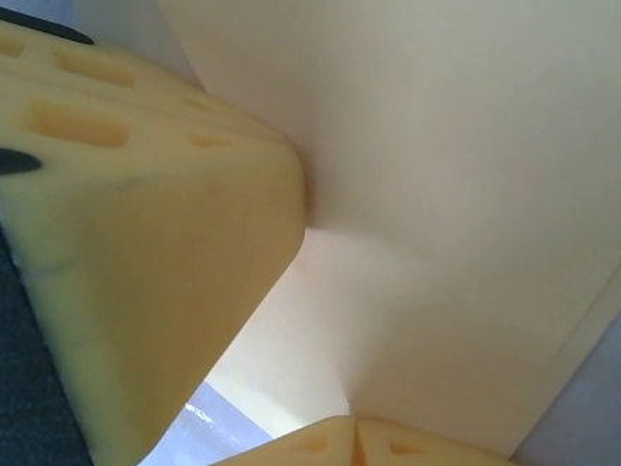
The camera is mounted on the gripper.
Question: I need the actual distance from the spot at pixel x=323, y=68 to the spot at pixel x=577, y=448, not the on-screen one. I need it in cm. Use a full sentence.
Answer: A string stretched from the spot at pixel x=323, y=68 to the spot at pixel x=577, y=448 would measure 5.8 cm.

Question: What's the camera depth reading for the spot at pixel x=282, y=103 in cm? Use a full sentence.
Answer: In this image, the depth of the spot at pixel x=282, y=103 is roughly 7.6 cm.

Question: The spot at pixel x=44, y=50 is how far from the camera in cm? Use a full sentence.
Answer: The distance from the camera to the spot at pixel x=44, y=50 is 7.6 cm.

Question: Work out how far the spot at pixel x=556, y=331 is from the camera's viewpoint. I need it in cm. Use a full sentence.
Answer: Relative to the camera, the spot at pixel x=556, y=331 sits at a depth of 6.3 cm.

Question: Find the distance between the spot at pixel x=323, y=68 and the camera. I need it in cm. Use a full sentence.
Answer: The estimated depth of the spot at pixel x=323, y=68 from the camera is 7.0 cm.

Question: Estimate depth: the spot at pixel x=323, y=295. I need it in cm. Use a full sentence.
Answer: The picture puts the spot at pixel x=323, y=295 at a depth of 8.5 cm.

